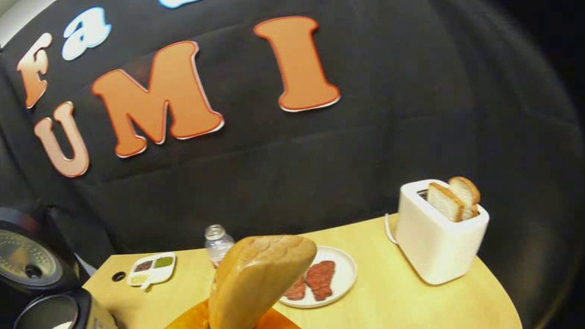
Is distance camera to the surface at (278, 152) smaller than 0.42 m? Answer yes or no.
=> No.
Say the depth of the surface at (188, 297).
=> 0.450 m.
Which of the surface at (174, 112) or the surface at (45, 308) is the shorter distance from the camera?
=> The surface at (45, 308).
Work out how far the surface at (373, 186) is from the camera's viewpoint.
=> 0.699 m.
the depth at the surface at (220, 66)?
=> 0.562 m.
